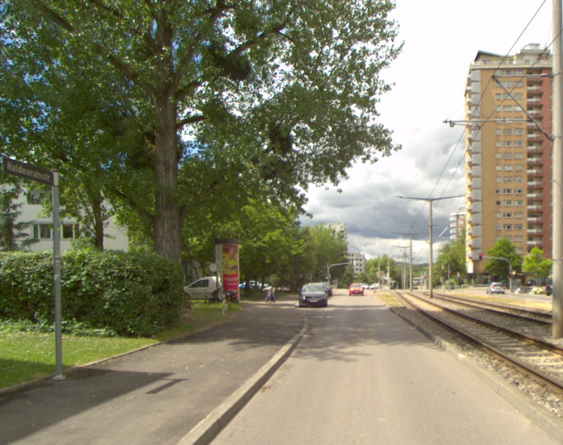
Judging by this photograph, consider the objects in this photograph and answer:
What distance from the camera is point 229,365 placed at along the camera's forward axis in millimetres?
8044

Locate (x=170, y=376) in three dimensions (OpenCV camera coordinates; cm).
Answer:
(-176, 256, 718)

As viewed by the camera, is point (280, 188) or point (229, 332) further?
point (280, 188)

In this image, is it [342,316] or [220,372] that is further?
[342,316]

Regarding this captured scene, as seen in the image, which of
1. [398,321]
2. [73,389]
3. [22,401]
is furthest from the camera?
[398,321]

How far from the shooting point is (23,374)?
24.0 feet

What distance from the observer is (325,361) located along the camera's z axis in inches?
341

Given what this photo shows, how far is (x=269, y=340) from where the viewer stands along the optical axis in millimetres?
11321

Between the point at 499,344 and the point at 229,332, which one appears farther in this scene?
the point at 229,332

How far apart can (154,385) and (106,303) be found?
4.09 meters

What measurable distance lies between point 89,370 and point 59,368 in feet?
1.73

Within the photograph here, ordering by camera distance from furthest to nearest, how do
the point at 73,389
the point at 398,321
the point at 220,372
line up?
the point at 398,321 → the point at 220,372 → the point at 73,389

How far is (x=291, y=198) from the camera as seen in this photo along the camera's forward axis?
63.2ft

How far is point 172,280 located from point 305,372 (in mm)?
5023

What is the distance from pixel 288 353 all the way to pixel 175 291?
154 inches

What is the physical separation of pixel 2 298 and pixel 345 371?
26.4ft

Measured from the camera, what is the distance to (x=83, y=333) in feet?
33.6

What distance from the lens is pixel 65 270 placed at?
415 inches

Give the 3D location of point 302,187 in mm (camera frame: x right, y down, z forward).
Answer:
(1297, -1708, 22245)

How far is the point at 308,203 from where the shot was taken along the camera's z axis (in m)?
23.2

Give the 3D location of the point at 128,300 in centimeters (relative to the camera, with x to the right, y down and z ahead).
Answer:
(-328, 179, 1013)

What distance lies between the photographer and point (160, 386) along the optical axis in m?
6.53

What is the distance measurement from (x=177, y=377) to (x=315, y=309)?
1763 cm
